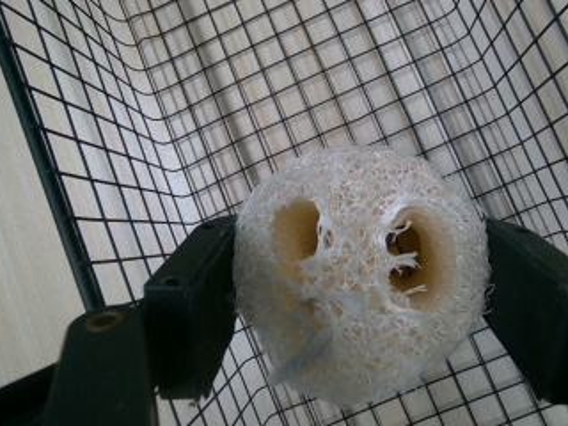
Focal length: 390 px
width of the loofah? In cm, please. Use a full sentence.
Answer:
From the image, the width of the loofah is estimated at 6 centimetres.
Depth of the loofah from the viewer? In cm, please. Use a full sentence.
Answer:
The loofah appears at a camera distance of 8 centimetres.
